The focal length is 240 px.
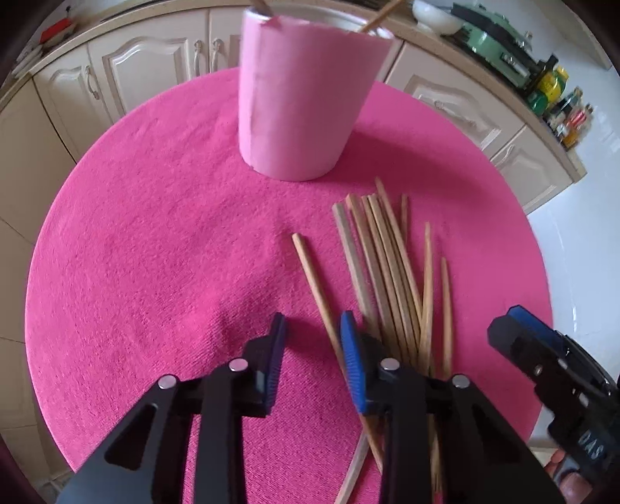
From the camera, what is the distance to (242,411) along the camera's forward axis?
2.52 inches

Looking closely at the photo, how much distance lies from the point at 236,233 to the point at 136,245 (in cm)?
6.7

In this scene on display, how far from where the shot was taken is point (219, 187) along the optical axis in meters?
0.145

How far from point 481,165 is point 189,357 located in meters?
0.366

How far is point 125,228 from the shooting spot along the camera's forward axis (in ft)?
0.395

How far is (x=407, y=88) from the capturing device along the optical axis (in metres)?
0.408

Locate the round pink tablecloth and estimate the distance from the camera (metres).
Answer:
[154,252], 0.121 metres

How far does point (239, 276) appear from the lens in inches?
5.02

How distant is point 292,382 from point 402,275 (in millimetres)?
90

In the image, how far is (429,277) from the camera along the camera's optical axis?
14.8 centimetres

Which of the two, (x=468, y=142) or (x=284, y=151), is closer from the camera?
(x=284, y=151)

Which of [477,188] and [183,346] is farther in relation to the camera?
[477,188]

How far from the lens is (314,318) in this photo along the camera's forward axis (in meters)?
0.129

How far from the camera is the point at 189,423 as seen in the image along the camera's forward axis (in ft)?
0.202

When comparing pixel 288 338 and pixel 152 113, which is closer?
pixel 288 338

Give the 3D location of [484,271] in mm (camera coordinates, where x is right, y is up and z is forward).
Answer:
(154, -11, 172)

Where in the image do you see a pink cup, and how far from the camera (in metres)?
[298,104], 0.101 metres

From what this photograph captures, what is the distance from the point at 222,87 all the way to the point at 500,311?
348mm

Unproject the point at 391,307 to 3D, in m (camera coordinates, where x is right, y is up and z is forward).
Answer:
(0.046, -0.028, 0.131)
